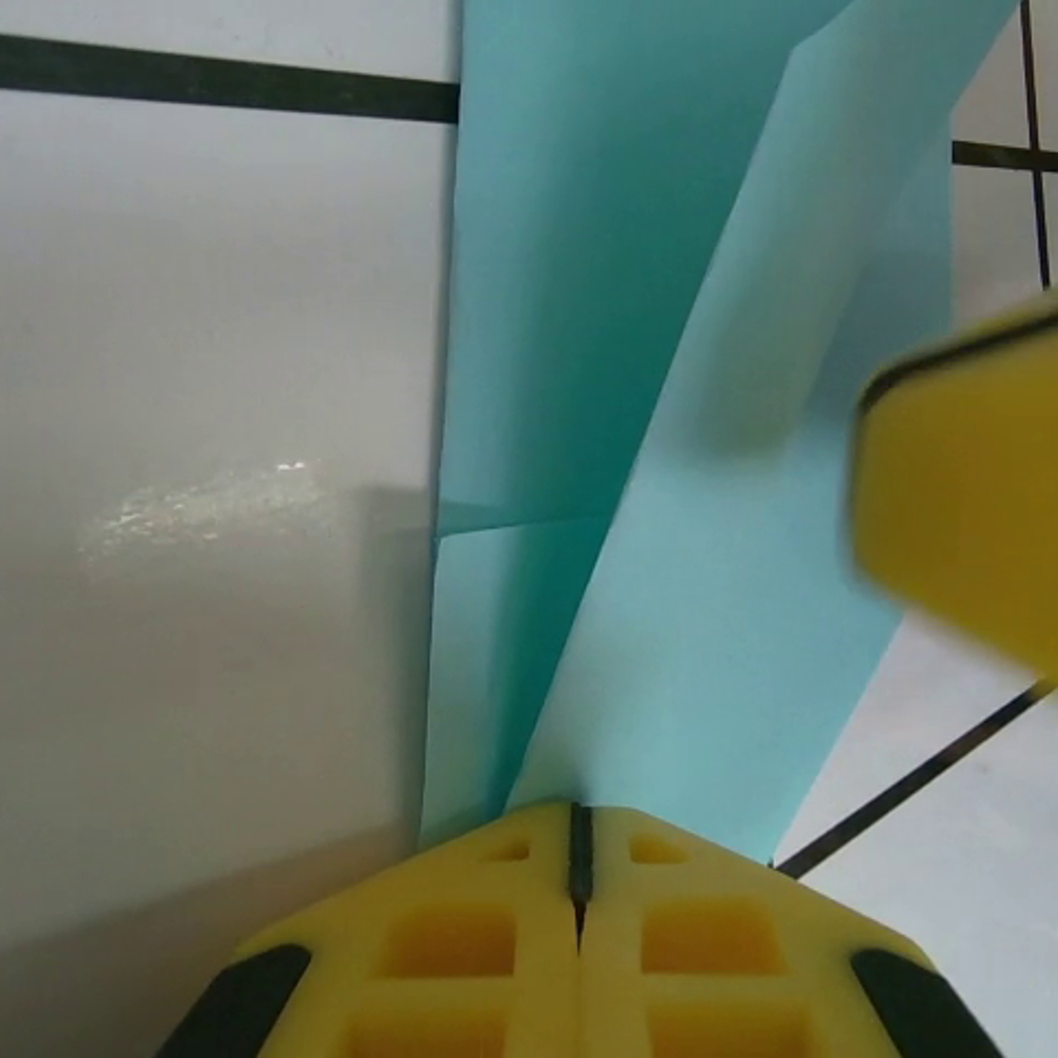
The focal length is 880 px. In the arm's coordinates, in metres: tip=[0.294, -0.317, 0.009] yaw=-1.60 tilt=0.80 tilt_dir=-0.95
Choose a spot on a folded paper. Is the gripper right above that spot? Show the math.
Folded paper: at (682, 441)
Where the gripper would land: (556, 841)
Gap right in the image ~ 0.018 m
Gap up in the image ~ 0.045 m
Image right, in the arm's axes = (cos(yaw), sin(yaw)) = (cos(-1.60), sin(-1.60)) = (-0.029, -1.000)
Image up, in the arm's axes = (-sin(yaw), cos(yaw)) = (1.000, -0.029)
Move = gap right * image right + gap up * image up = 0.018 * (-0.029, -1.000) + 0.045 * (1.000, -0.029) = (0.044, -0.019) m
New position = tip + move = (0.294, -0.317) + (0.044, -0.019) = (0.338, -0.336) m
Length of the move = sqrt(0.044**2 + (-0.019)**2) = 0.048 m
Lined up (within 0.02 m)? 0.048 >= 0.02, so no
